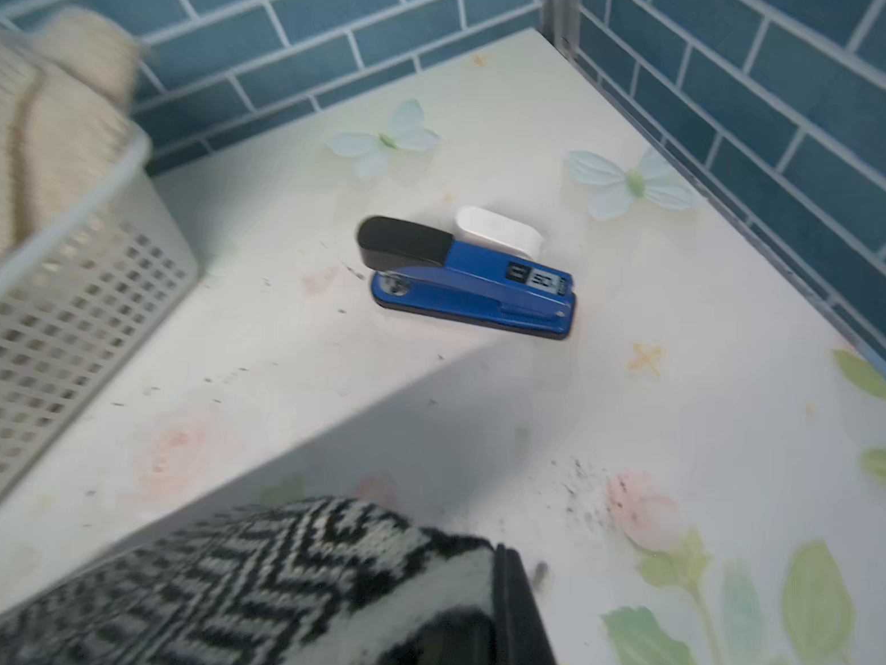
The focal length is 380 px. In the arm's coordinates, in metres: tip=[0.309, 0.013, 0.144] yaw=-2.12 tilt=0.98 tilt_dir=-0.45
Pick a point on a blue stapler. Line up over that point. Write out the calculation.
Blue stapler: at (465, 280)
Where the gripper would land: (517, 568)
Gap right in the image ≈ -0.026 m
Gap up in the image ≈ 0.153 m
Image right, in the arm's axes = (cos(yaw), sin(yaw)) = (cos(-2.12), sin(-2.12)) = (-0.522, -0.853)
Image up, in the arm's axes = (-sin(yaw), cos(yaw)) = (0.853, -0.522)
Move = gap right × image right + gap up × image up = -0.026 × (-0.522, -0.853) + 0.153 × (0.853, -0.522) = (0.144, -0.058) m
Target = tip + move = (0.309, 0.013) + (0.144, -0.058) = (0.453, -0.045) m
Length of the move = √(0.144² + (-0.058)²) = 0.155 m
Lined up before moving (within 0.02 m)? 0.155 ≥ 0.02, so no
